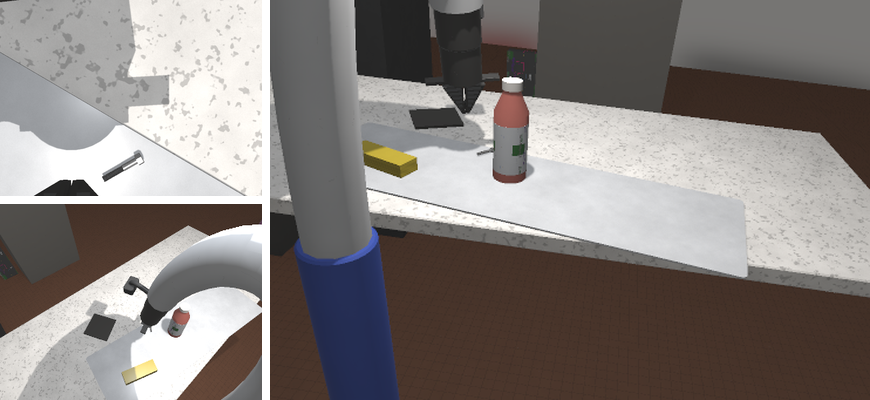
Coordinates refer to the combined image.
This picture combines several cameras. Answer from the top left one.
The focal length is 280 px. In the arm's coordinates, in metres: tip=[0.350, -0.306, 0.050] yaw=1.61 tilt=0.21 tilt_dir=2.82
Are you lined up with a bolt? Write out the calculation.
Bolt: pixel (124, 167)
Where the gripper would land: (80, 150)
Gap right in the picture ≈ 0.033 m
Gap up in the picture ≈ -0.012 m
Picture right, in the arm's axes = (cos(yaw), sin(yaw)) = (cos(1.61), sin(1.61)) = (-0.039, 0.999)
Picture up, in the arm's axes = (-sin(yaw), cos(yaw)) = (-0.999, -0.039)
Move = gap right × picture right + gap up × picture up = 0.033 × (-0.039, 0.999) + (-0.012) × (-0.999, -0.039) = (0.011, 0.033) m
Target = tip + move = (0.350, -0.306) + (0.011, 0.033) = (0.361, -0.273) m
Length of the move = √(0.011² + 0.033²) = 0.035 m
Lined up (within 0.02 m)? 0.035 ≥ 0.02, so no
